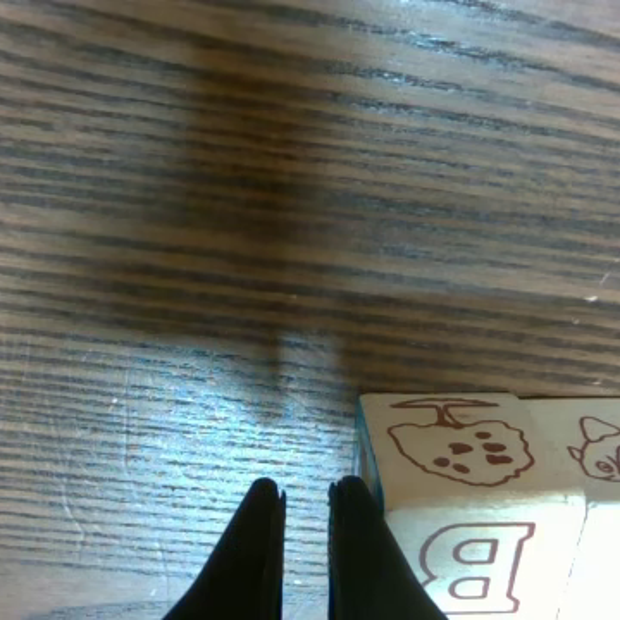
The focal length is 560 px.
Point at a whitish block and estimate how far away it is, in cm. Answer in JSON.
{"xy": [474, 488], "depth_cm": 8.1}
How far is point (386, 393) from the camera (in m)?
0.106
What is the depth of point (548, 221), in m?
0.094
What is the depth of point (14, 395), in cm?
10.5
